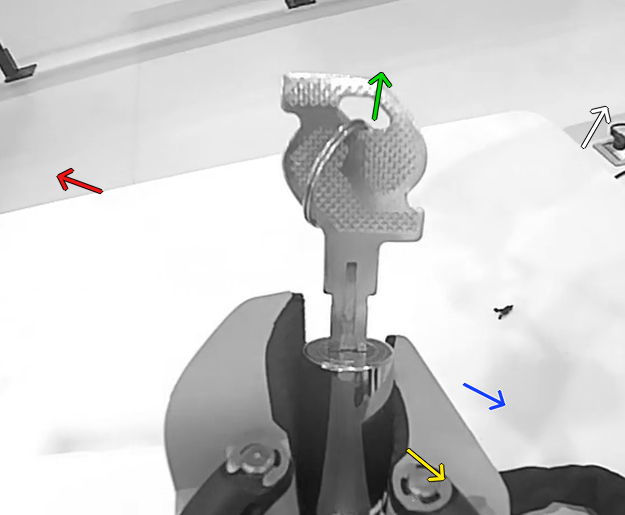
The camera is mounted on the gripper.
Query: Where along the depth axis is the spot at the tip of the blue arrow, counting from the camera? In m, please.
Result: approx. 0.292 m
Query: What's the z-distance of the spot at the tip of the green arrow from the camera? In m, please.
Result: approx. 2.096 m
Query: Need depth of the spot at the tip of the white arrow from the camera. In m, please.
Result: approx. 1.654 m
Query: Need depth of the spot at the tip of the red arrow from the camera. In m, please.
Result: approx. 1.942 m
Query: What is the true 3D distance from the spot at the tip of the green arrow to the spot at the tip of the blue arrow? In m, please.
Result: approx. 1.961 m
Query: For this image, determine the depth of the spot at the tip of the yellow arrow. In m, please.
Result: approx. 0.083 m
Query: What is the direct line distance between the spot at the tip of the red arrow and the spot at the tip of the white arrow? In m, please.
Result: approx. 1.790 m
